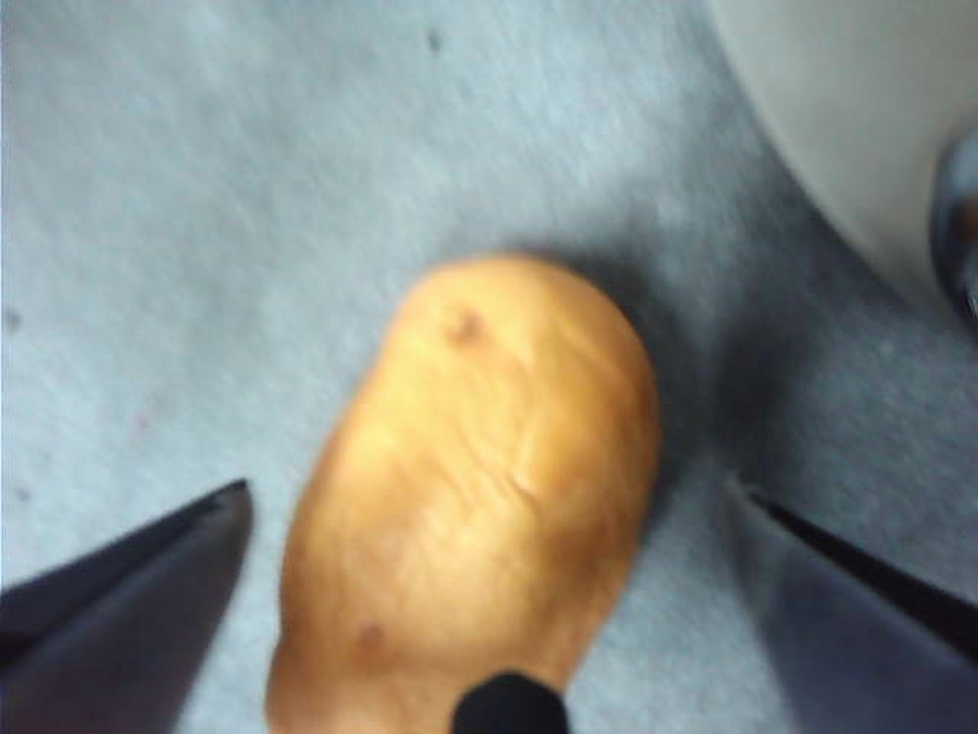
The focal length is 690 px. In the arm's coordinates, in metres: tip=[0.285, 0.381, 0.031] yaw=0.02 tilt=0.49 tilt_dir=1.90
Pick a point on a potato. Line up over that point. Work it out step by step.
Potato: at (476, 490)
Going straight down, the gripper lands at: (500, 497)
Error right in the image ≈ 0.002 m
Error up in the image ≈ 0.004 m
Image right, in the arm's axes = (cos(yaw), sin(yaw)) = (cos(0.02), sin(0.02)) = (1.000, 0.020)
Image up, in the arm's axes = (-sin(yaw), cos(yaw)) = (-0.020, 1.000)
Move = error right × image right + error up × image up = 0.002 × (1.000, 0.020) + 0.004 × (-0.020, 1.000) = (0.002, 0.004) m
New position = tip + move = (0.285, 0.381) + (0.002, 0.004) = (0.287, 0.385) m
Distance to move = √(0.002² + 0.004²) = 0.004 m
Lined up already (within 0.02 m)? 0.004 < 0.02, so yes
